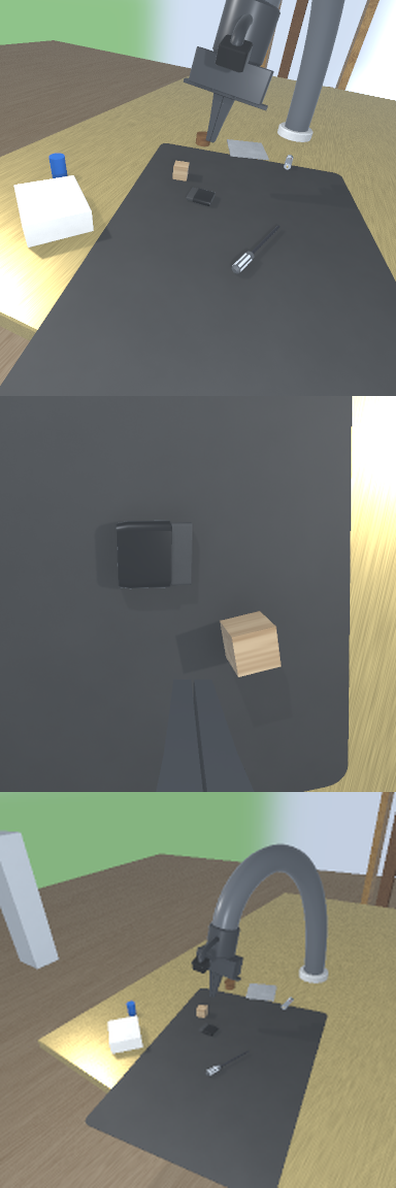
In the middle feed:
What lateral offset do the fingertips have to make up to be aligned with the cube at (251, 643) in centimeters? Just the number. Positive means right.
+3.8
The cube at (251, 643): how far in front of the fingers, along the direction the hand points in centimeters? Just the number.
6.7
